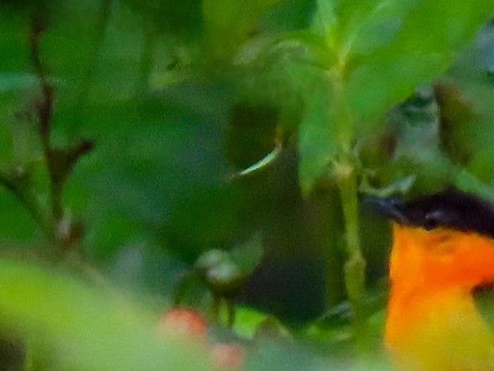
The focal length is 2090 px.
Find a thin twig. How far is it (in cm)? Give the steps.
Pixel: (50, 151)
Edges: (36, 15), (68, 247)
Size in pixels = √((68 - 36)² + (247 - 15)²) = 234 px
True size ≈ 4.3 cm
Depth = focal length × true size / size in pixels = 2090 × 4.3 / 234 = 38.4 cm
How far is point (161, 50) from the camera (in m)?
0.473
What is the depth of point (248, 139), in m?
0.486
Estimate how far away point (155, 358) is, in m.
0.261
